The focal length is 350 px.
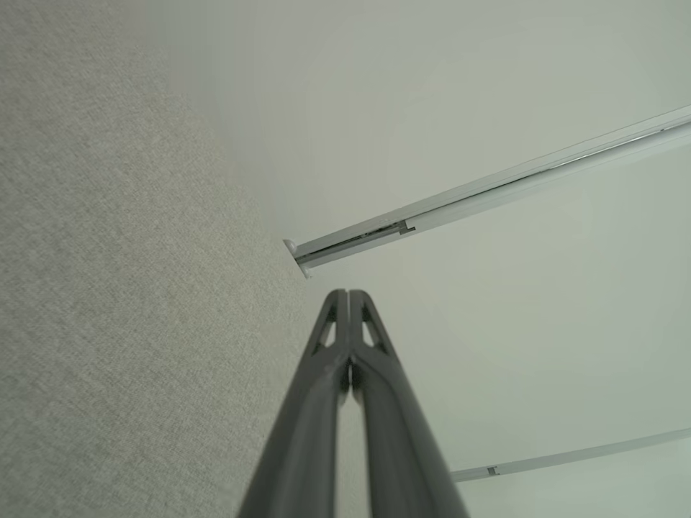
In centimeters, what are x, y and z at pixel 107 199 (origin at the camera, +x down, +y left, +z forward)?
(-3.4, 13.7, 20.6)

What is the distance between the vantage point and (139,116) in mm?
261

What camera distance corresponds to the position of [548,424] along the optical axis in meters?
1.077

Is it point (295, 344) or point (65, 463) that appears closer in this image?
point (65, 463)

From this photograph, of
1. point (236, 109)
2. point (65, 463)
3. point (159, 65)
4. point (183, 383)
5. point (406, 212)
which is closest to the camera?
point (65, 463)

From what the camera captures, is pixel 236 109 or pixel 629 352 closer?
pixel 236 109

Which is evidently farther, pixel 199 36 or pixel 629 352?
pixel 629 352

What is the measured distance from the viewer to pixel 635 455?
1.073m

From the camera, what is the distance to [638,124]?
2.084 feet

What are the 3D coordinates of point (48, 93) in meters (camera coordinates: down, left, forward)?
(-0.091, 0.163, 0.194)

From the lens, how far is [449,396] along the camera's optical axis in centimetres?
103.7

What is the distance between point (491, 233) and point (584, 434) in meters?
0.850

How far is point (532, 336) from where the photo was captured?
902 millimetres

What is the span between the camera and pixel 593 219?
0.732 m

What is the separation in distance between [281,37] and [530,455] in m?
1.421

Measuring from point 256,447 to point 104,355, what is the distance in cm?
12.6

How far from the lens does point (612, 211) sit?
0.720 metres

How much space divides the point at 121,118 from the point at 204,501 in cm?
24.8

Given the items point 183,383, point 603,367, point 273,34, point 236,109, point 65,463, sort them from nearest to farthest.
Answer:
1. point 65,463
2. point 183,383
3. point 273,34
4. point 236,109
5. point 603,367

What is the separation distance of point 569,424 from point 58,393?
1.346m

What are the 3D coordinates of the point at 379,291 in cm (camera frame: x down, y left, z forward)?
(8.0, -8.5, 85.5)

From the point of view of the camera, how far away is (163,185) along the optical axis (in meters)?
0.256

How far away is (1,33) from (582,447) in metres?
1.538
